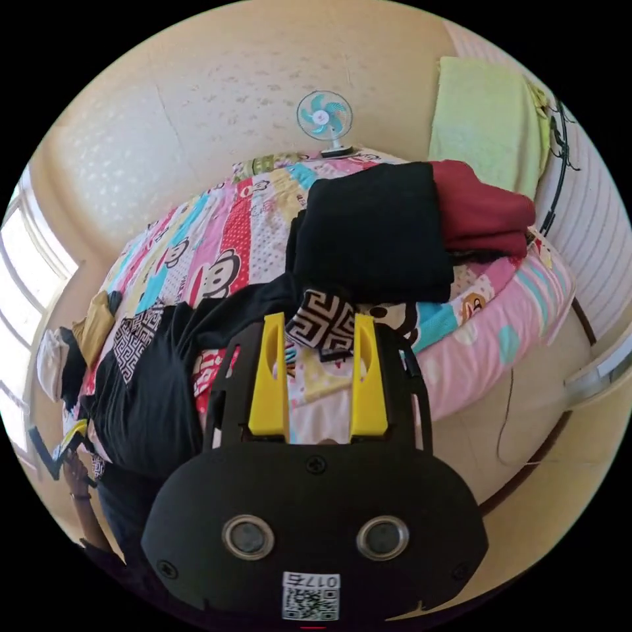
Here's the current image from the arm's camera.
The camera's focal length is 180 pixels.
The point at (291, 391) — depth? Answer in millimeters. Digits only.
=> 220
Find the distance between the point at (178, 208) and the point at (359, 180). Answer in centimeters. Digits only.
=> 149.5
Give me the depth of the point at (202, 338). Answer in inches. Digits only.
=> 11.2
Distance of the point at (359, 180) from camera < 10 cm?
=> no
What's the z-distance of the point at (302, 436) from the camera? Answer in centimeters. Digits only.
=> 19.9
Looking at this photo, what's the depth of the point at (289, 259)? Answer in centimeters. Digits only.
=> 33.0
